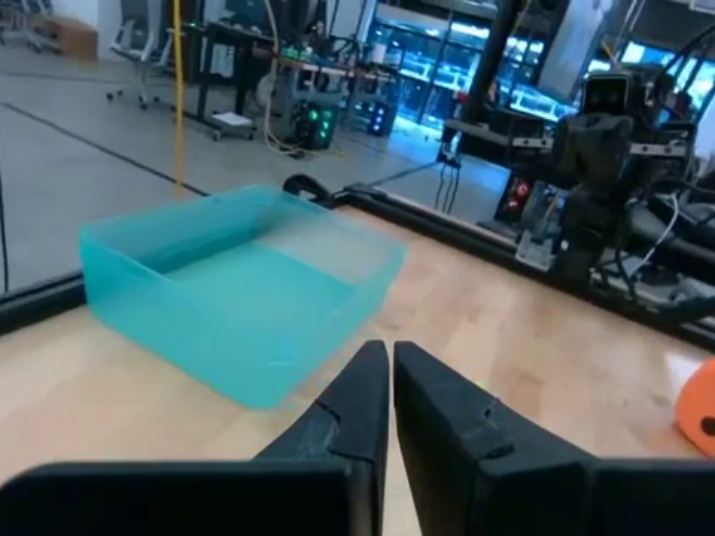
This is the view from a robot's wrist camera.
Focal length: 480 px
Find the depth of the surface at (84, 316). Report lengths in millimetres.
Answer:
That's 349 millimetres.
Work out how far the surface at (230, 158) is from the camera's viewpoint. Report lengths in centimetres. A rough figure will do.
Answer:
The depth is 376 centimetres.
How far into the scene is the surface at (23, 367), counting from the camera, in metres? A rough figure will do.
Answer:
Approximately 0.29 metres.
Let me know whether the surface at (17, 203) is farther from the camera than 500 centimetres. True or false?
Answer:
false
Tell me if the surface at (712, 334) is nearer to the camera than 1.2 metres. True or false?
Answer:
true
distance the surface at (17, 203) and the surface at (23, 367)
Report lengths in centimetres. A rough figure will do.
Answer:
The distance is about 243 centimetres.
